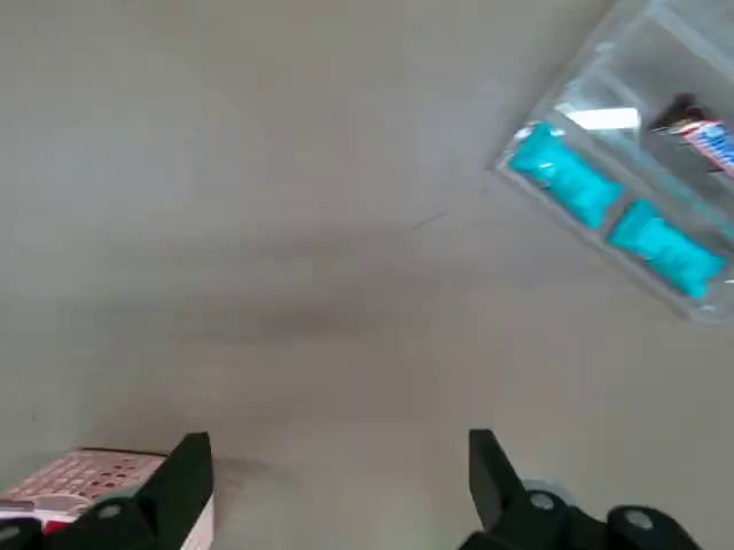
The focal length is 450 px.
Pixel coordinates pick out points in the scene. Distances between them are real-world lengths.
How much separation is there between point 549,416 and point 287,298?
38.0cm

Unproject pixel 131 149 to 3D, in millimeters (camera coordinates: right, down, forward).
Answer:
(-300, -161, 558)

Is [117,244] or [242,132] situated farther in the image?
[117,244]

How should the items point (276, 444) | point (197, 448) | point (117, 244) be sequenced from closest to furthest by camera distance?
1. point (197, 448)
2. point (117, 244)
3. point (276, 444)

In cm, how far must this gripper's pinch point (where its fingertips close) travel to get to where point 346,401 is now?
46.7

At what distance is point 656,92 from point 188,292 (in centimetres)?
59.3

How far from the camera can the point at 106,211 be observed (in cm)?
58.0

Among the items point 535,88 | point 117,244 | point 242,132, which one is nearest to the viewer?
point 535,88

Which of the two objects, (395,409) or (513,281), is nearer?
(513,281)

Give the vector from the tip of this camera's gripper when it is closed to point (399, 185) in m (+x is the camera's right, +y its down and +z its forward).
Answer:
(0.046, -0.165, 0.380)

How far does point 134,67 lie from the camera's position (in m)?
0.535

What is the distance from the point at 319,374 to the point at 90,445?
1.242 feet

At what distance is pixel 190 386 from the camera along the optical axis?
625mm

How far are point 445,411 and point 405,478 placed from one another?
11.9 centimetres

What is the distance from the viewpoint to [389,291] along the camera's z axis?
1.860 ft

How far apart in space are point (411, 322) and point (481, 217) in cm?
15.9

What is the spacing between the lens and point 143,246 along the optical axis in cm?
58.5

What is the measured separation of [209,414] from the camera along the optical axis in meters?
0.632

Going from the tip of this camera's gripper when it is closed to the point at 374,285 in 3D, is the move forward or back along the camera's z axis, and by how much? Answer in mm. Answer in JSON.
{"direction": "forward", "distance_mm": 411}

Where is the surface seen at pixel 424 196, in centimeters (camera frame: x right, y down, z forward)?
(6.8, -9.7, 53.6)

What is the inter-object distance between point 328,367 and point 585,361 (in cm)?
33.2

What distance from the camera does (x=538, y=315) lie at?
55.5 cm

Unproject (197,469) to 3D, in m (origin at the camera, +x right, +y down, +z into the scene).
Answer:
(-0.050, 0.057, 0.130)

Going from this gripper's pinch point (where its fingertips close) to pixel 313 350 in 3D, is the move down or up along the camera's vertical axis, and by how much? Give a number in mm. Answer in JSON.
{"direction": "down", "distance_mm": 43}

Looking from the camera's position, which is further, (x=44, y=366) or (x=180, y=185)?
(x=44, y=366)

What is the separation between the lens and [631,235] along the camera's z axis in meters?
0.498

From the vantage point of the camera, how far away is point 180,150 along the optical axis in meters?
0.552
